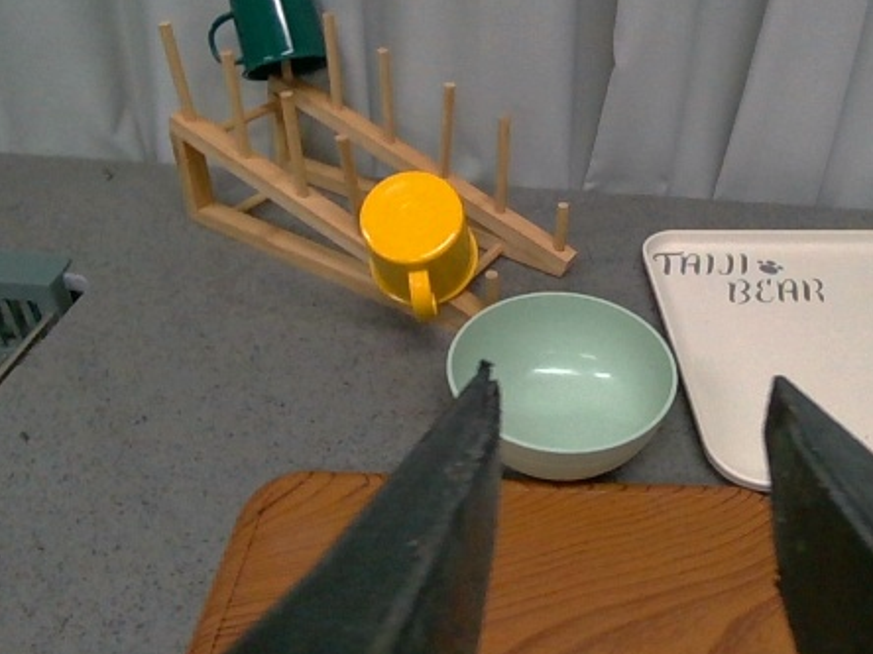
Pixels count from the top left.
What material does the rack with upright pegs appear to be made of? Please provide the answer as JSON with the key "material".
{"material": "wood"}
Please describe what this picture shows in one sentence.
The picture shows a grey speckled surface with a wooden rack holding a yellow mug and a dark green mug, a light green bowl, a cream-coloured tray with lettering, and a brown wooden board, with two dark gripper fingers in the foreground.
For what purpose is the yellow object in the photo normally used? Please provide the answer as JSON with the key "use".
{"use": "holding beverages for drinking"}
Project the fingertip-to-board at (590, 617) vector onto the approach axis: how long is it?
~6.3 inches
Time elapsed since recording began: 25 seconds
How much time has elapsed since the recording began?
25 seconds
